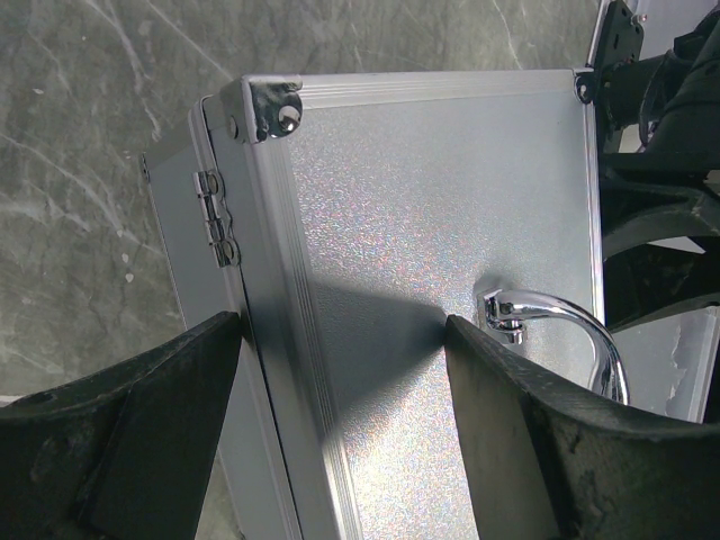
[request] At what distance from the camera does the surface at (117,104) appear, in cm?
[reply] 22.6 cm or so.
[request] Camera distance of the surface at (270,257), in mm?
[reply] Roughly 115 mm from the viewpoint.
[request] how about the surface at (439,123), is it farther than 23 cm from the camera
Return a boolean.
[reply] False
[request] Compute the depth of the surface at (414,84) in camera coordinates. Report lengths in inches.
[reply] Roughly 5.2 in.
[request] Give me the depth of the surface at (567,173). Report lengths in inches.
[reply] 6.7 in.
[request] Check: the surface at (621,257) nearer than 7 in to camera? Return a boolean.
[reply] False
